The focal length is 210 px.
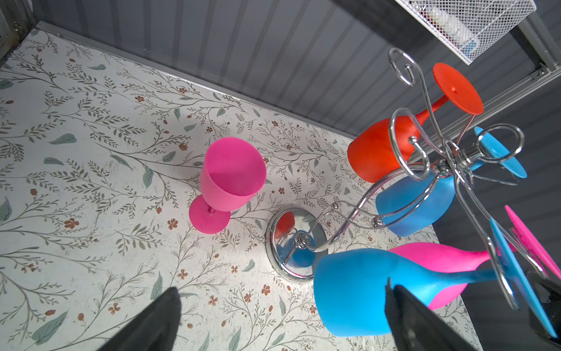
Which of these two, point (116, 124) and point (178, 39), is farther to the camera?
point (178, 39)

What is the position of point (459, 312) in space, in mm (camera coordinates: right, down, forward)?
(518, 371, 600)

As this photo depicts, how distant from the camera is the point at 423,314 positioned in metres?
0.074

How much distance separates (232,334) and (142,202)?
0.810ft

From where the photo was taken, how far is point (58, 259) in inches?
11.03

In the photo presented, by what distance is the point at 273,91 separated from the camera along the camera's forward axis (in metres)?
0.614

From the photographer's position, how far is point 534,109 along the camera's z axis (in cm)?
62.0

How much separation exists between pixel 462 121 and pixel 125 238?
1.033 metres

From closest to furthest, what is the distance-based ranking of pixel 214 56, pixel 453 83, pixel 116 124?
pixel 453 83
pixel 116 124
pixel 214 56

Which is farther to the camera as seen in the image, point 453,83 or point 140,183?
point 140,183

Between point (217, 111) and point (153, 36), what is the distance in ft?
0.641

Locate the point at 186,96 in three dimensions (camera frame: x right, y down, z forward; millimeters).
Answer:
(-215, -168, 490)

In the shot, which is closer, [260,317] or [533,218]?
[260,317]

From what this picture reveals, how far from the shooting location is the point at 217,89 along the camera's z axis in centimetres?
54.3

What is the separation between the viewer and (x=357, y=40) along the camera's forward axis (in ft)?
1.654

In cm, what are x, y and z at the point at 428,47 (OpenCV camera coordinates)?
(37.2, -30.2, 52.8)

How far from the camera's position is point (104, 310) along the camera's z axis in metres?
0.279

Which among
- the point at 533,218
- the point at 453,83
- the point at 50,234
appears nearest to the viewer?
the point at 453,83

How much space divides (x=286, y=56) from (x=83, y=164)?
0.457m

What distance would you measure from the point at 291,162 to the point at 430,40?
1.443 feet

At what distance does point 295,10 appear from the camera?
1.466 feet

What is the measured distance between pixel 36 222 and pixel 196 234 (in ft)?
0.659

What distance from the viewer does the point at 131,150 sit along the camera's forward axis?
1.256ft
